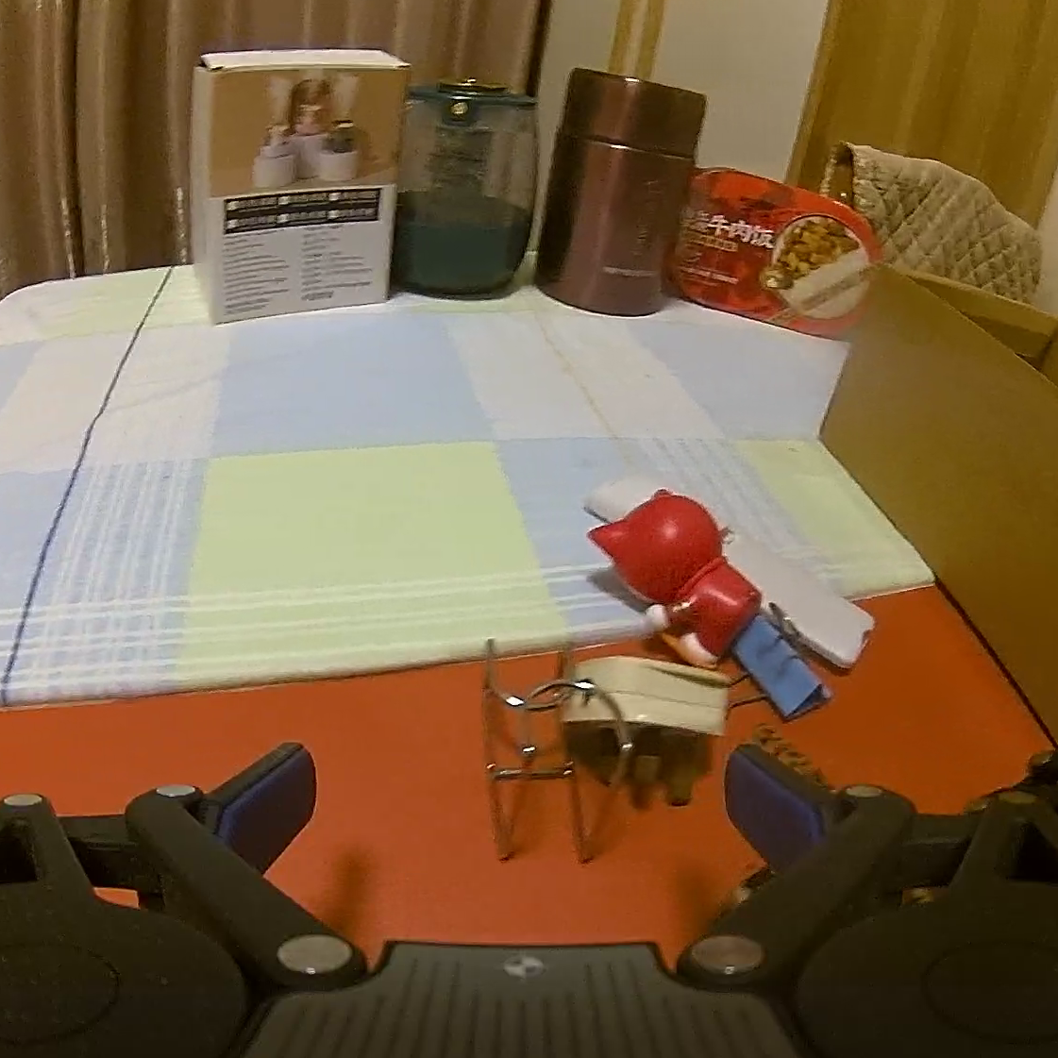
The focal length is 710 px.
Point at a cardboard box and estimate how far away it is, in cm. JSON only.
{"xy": [292, 133], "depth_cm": 36.2}
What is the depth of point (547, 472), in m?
0.352
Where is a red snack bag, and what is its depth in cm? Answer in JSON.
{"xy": [774, 252], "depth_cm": 54.6}
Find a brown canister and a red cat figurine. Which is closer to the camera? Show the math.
Brown canister: pixel (627, 137), depth ≈ 43.8 cm
Red cat figurine: pixel (663, 546), depth ≈ 27.0 cm
Depths: 27.0 < 43.8
Answer: red cat figurine
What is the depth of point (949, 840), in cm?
8.2
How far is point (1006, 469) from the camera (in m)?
0.281
